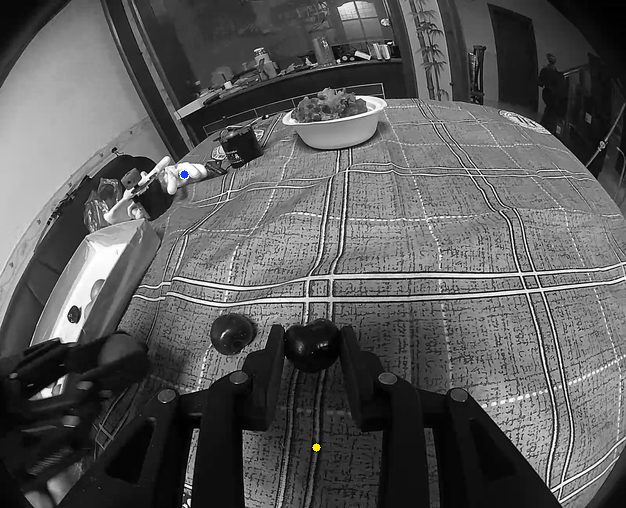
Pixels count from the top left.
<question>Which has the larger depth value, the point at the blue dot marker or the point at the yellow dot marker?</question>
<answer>Probably the point at the blue dot marker.</answer>
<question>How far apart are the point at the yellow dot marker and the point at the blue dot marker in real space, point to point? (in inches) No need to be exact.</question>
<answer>Just about 15 in.</answer>
